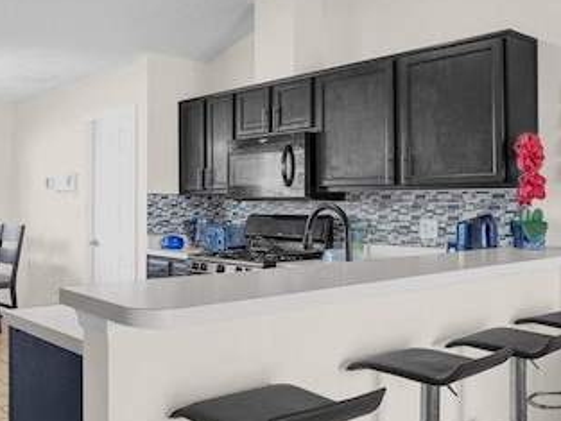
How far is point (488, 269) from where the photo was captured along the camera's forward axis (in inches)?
86.1

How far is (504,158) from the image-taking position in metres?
3.04

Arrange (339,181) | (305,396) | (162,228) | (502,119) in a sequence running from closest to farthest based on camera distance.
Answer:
(305,396) < (502,119) < (339,181) < (162,228)

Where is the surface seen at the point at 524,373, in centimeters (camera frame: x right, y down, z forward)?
(83, 57, 224)

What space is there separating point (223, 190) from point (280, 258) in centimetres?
94

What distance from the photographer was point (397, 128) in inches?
136

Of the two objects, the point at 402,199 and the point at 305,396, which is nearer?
the point at 305,396

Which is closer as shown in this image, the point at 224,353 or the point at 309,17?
the point at 224,353

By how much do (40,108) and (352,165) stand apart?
4.00 m

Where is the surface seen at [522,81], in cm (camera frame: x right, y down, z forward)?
(115, -62, 313)

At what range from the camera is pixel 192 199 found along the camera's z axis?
5.20 meters

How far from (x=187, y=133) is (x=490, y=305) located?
3049mm

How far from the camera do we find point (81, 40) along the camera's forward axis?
458 centimetres

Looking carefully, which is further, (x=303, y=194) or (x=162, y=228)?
(x=162, y=228)

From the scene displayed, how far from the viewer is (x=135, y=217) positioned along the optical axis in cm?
514

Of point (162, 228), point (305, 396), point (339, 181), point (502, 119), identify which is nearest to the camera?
point (305, 396)

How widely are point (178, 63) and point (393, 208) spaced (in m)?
2.30

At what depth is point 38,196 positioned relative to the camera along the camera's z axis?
6.31 m

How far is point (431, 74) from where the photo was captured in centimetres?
327

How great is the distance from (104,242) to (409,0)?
334 centimetres

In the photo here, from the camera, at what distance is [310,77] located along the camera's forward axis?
12.9ft

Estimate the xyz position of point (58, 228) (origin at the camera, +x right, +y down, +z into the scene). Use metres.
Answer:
(-2.23, 0.18, 6.01)

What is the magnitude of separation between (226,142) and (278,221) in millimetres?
708
